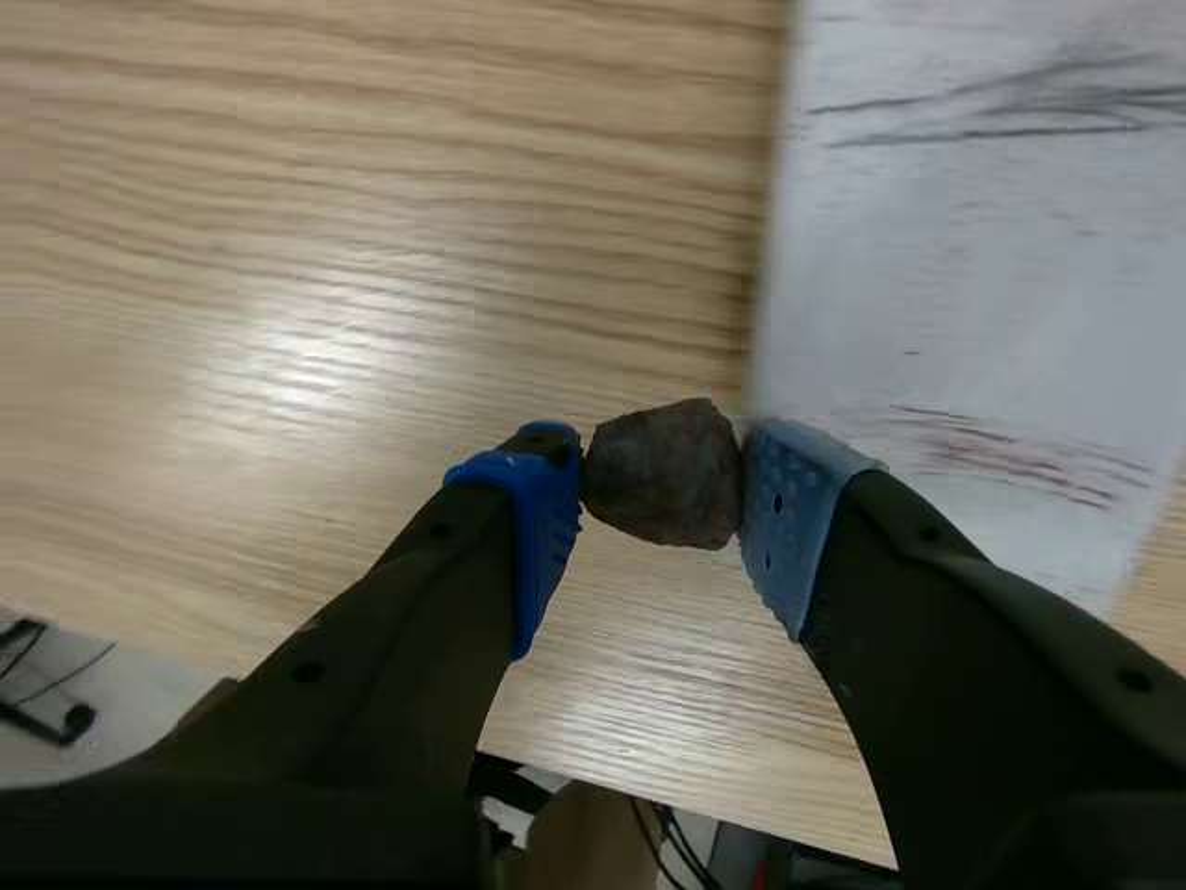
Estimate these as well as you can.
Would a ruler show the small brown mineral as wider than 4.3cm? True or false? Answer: false
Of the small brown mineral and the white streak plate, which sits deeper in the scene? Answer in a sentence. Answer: Ranking the small brown mineral and the white streak plate by depth, the farther comes out as the small brown mineral.
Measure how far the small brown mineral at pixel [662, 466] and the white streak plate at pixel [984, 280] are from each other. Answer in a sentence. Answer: Measured in 3D, the distance from the small brown mineral to the white streak plate is 5.7cm.
